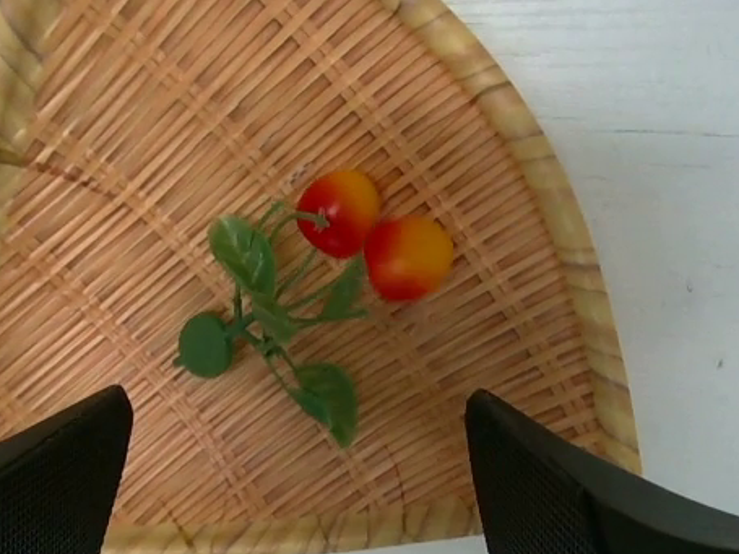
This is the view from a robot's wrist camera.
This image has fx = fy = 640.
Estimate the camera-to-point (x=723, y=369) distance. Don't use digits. two hundred eight millimetres
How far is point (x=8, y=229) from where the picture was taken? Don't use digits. one hundred ninety-five millimetres
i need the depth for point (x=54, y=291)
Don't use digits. two hundred seven millimetres
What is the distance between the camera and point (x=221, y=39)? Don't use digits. one hundred eighty millimetres
